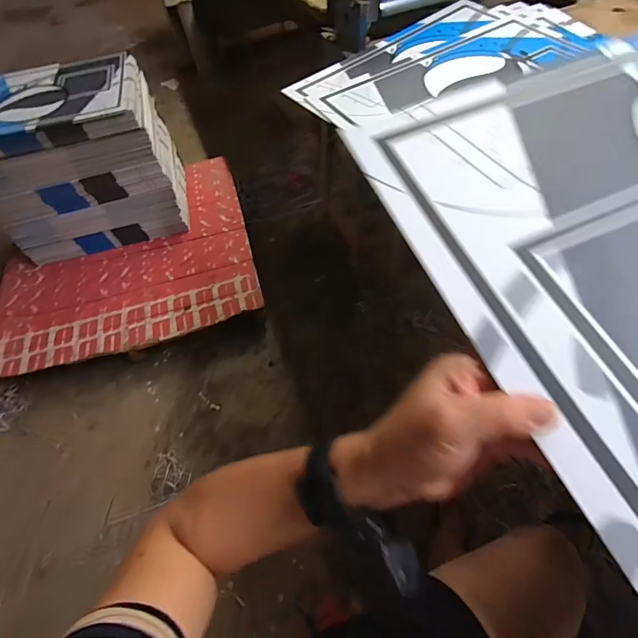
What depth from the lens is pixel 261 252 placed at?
4.662 ft

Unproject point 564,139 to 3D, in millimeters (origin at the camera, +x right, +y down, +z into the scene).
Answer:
(204, -150, 304)

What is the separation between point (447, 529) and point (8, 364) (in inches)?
56.33

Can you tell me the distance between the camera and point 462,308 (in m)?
0.252

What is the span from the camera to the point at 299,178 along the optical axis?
175.3 centimetres

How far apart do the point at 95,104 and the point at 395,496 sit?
4.835 ft

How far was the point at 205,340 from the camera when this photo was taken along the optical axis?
1.360 m

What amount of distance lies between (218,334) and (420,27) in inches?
42.54

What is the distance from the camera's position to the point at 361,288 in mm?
1247

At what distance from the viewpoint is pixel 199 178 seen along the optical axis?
1.675m

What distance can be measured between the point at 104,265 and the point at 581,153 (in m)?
1.558

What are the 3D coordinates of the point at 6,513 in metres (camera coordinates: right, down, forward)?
(-0.943, 0.577, 1.221)

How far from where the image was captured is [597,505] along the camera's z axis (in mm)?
205

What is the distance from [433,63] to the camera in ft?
2.516

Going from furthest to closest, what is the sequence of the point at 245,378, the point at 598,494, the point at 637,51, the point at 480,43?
the point at 245,378
the point at 480,43
the point at 637,51
the point at 598,494

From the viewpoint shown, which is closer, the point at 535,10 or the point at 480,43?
the point at 480,43

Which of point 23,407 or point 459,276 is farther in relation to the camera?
point 23,407

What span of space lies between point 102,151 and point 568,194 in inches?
54.93

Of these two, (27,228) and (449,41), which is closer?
(449,41)

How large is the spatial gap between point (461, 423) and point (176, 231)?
147.1cm

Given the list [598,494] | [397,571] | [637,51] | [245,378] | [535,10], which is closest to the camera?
[598,494]

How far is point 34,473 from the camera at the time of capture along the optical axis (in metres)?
1.264

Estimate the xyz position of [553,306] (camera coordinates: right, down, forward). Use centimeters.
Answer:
(15.1, -1.0, 24.6)
